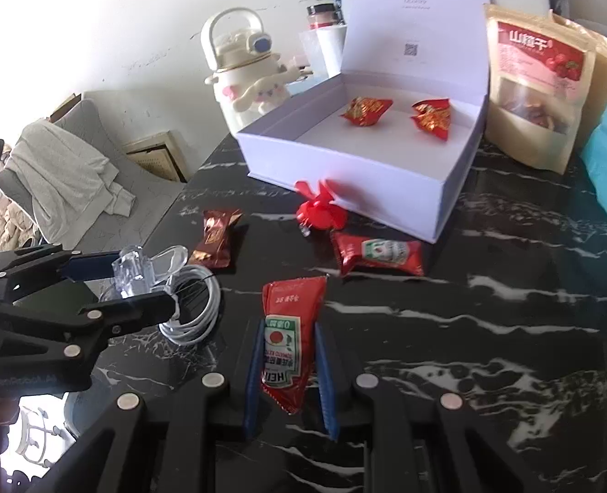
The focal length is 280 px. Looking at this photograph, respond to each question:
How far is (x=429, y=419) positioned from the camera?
0.065 metres

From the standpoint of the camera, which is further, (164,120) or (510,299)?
(164,120)

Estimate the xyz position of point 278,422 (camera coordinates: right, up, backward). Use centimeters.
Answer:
(-1.4, -10.5, -14.5)

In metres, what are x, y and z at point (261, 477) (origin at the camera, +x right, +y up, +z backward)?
(-0.022, -0.134, -0.122)

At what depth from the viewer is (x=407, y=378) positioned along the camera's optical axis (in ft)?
0.485

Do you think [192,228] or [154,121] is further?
[154,121]

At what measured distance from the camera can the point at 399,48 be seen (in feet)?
0.991

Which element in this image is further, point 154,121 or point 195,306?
point 154,121

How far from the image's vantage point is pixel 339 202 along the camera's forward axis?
25.3 centimetres

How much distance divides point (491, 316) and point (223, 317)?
0.195m

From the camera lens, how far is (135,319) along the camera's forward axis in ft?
0.414

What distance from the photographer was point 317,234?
23.8 centimetres

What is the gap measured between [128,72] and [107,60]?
0.109m

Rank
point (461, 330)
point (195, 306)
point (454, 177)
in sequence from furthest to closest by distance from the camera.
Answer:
point (195, 306) → point (454, 177) → point (461, 330)

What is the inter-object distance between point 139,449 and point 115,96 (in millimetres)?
1077

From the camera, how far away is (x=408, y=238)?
21.5 centimetres

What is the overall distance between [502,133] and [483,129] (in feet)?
0.109

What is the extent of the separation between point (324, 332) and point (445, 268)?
0.130m

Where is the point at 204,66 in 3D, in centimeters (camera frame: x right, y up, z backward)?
(-25.9, 48.8, -61.1)

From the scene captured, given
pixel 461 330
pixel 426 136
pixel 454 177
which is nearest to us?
pixel 461 330

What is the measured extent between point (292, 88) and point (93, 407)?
0.522m

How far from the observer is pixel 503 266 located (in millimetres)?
178

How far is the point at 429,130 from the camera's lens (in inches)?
11.52
